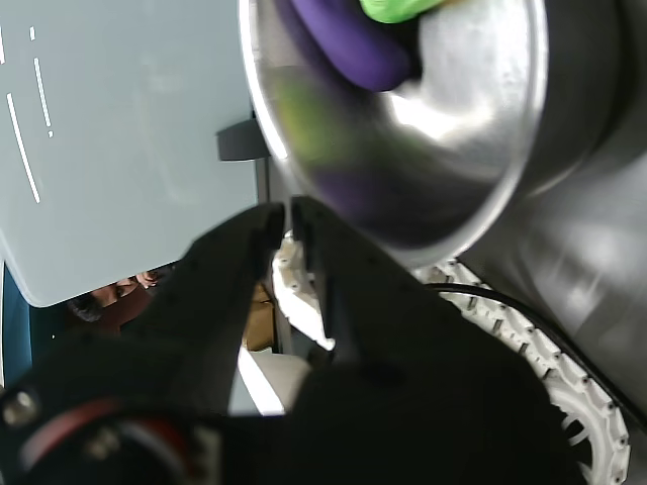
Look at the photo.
the surface at (227, 45) distance from lens: 47.9 centimetres
spatial distance the surface at (227, 45) to the surface at (104, 82): 15.8 centimetres
the surface at (571, 403) z distance from camera: 20.4 centimetres
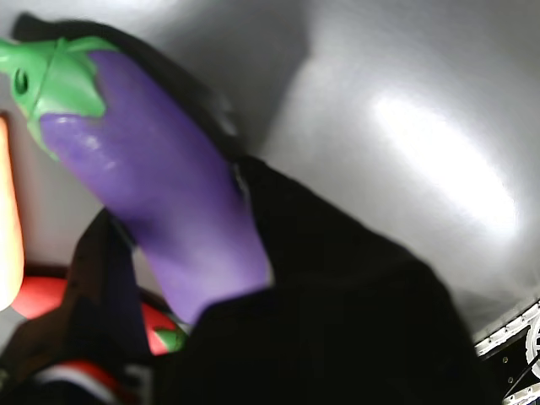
the surface at (296, 142) distance from lens: 12.2 centimetres
spatial distance the surface at (424, 122) to the surface at (352, 78): 3.5 centimetres
the surface at (472, 240) z distance from camera: 17.6 centimetres
